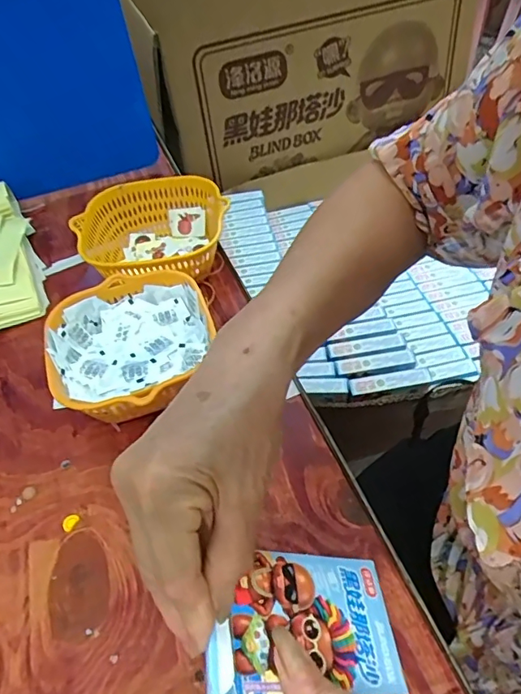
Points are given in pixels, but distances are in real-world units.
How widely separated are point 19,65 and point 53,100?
12.0 cm

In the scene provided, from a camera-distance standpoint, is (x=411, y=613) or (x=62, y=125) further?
(x=62, y=125)

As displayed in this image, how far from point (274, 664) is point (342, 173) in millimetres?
830

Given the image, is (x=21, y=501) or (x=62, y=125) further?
(x=62, y=125)

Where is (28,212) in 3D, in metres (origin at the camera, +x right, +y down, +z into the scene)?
(-0.306, -0.177, 0.668)

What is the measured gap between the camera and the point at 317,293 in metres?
0.274

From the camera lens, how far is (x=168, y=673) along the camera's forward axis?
315 mm

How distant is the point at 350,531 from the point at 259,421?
17.4cm

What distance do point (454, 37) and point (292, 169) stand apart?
1.124 ft

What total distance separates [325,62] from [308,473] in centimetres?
67.5

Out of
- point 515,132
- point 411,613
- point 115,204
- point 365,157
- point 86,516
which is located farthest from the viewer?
point 365,157

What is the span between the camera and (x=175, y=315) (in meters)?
0.467

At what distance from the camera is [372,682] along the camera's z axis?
0.795 ft

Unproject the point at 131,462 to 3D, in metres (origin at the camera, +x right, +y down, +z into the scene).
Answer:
(-0.055, 0.050, 0.217)

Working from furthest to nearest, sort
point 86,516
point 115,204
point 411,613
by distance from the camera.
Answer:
point 115,204
point 86,516
point 411,613

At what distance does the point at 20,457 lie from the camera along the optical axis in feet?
1.391

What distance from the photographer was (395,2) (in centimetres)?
78.3

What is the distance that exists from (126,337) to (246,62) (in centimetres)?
51.2

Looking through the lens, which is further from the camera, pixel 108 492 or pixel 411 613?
pixel 108 492

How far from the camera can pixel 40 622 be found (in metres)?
0.339

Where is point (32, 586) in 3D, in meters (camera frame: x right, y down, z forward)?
(-0.159, 0.167, 0.353)

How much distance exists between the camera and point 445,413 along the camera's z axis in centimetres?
65.2

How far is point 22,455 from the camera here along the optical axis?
0.426m
